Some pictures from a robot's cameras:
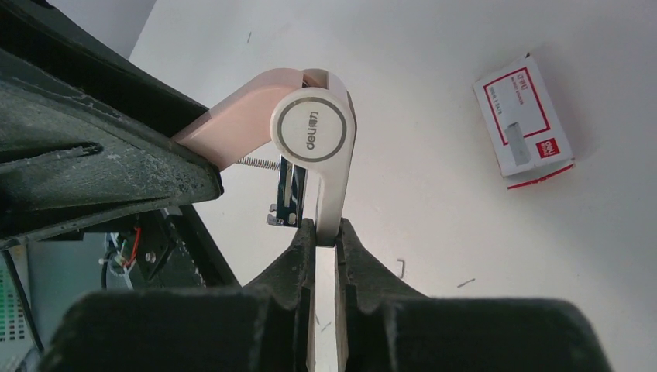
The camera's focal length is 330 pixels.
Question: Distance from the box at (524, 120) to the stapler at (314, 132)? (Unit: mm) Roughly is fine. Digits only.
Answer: 160

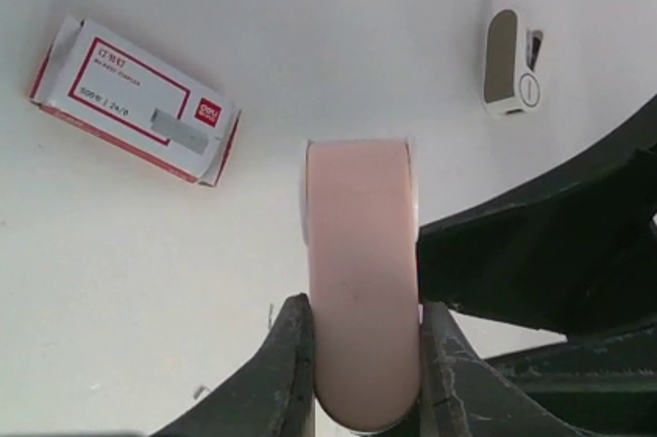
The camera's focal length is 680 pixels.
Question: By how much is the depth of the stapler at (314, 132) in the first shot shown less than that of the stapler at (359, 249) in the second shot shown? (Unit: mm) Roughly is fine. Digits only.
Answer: 38

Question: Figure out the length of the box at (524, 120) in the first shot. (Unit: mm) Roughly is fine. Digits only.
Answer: 74

